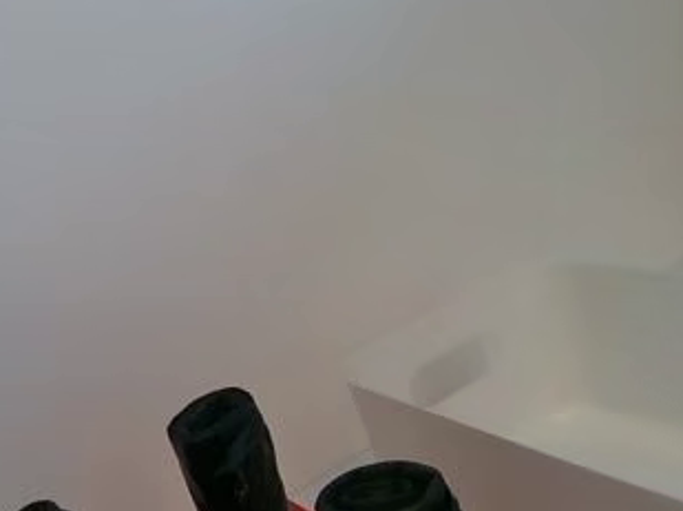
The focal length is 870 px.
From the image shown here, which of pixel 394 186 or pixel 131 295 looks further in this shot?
pixel 394 186

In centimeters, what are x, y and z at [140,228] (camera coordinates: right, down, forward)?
(-12.3, -1.6, 52.5)

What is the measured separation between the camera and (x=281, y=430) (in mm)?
607

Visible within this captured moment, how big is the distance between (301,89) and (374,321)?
0.18 meters

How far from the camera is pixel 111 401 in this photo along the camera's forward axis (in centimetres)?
52.2

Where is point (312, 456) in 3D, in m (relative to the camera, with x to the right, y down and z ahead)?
(-0.021, 0.145, 0.626)

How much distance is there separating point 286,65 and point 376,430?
0.798 ft

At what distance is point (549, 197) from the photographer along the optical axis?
75.1cm

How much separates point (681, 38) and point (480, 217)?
0.28m

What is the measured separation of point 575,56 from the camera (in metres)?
0.75

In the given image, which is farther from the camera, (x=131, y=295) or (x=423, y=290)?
(x=423, y=290)

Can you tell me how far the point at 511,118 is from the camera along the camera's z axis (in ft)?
2.34

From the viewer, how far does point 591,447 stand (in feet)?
1.95

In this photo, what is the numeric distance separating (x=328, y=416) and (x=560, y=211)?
10.75 inches

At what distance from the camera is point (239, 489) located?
0.38 meters

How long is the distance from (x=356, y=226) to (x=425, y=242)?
0.218 feet

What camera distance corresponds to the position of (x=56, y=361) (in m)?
0.50

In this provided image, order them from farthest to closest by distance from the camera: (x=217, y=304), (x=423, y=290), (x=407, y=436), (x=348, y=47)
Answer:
(x=423, y=290)
(x=348, y=47)
(x=217, y=304)
(x=407, y=436)

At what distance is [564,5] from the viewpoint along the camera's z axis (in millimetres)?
736

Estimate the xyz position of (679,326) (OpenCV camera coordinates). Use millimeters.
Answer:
(200, 44, 558)

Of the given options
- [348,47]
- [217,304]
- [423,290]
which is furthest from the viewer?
[423,290]

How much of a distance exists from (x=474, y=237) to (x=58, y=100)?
1.139ft

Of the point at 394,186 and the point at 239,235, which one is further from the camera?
the point at 394,186
